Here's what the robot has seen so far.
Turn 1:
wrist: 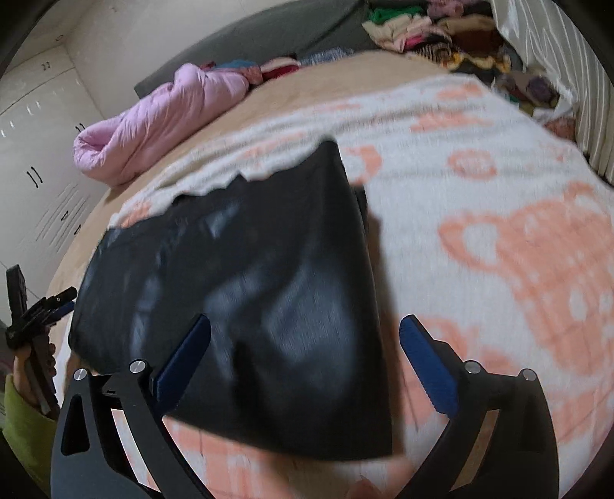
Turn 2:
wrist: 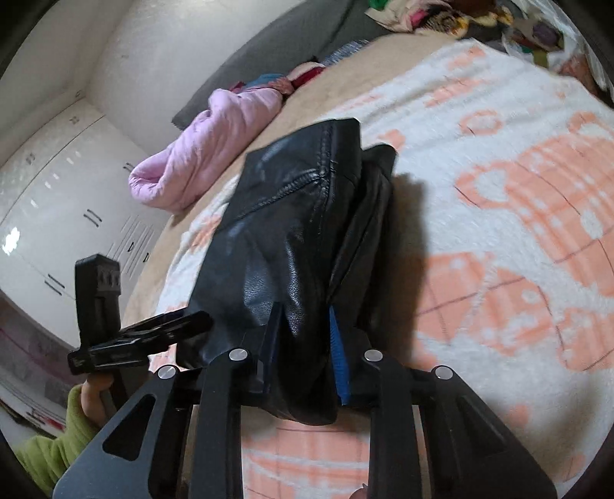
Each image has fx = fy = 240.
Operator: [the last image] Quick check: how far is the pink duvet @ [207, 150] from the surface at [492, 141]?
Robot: approximately 104.1 cm
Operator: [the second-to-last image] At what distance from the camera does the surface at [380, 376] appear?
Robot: approximately 10.1 cm
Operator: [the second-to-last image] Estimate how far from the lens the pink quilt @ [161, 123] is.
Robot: approximately 71.6 cm
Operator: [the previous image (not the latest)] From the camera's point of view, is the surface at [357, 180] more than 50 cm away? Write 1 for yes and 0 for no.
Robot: 0
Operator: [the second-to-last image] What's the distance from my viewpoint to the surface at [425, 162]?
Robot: approximately 22.7 cm
